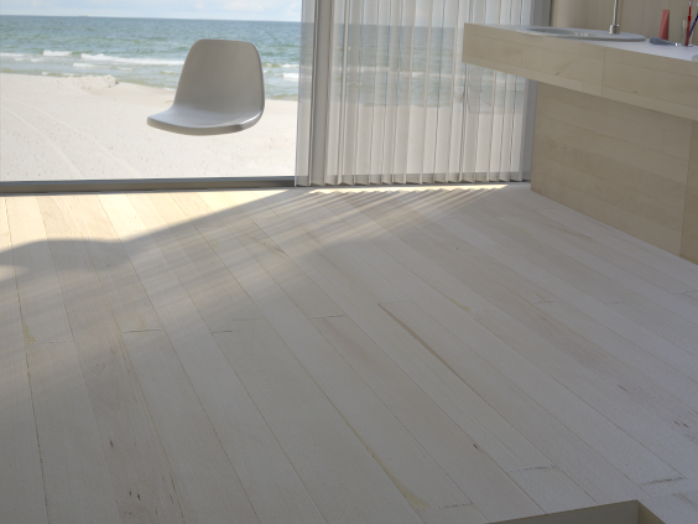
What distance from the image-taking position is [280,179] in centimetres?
493

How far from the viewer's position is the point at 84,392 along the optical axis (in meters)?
2.62

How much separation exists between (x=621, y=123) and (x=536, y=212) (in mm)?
562

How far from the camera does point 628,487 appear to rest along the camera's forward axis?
2.23 metres

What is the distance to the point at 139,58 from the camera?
14.6 m

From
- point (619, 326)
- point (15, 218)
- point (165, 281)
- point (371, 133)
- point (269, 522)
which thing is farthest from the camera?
point (371, 133)

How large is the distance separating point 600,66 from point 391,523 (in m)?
2.16

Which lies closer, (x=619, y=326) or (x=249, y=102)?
(x=619, y=326)

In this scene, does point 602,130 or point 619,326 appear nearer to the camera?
point 619,326

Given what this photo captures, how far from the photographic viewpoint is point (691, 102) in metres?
3.24

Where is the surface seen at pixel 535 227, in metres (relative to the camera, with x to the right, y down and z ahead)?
(0.75, -0.14, 4.39)

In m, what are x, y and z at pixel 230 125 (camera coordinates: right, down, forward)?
(-0.43, -0.50, 4.05)

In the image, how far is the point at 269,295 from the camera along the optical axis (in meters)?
3.38

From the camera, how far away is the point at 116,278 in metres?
3.50

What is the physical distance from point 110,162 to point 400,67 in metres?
10.6

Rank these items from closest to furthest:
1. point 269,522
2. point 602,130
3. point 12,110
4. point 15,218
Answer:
point 269,522 → point 15,218 → point 602,130 → point 12,110

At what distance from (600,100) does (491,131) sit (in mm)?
683

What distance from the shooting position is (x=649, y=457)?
2362 mm

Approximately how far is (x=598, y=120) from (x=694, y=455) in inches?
93.0

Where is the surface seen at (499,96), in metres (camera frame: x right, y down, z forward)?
(0.70, -0.77, 5.03)

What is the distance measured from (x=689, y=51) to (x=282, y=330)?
1.74 m

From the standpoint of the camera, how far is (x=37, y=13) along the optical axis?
1412 centimetres

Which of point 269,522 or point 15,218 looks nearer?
point 269,522
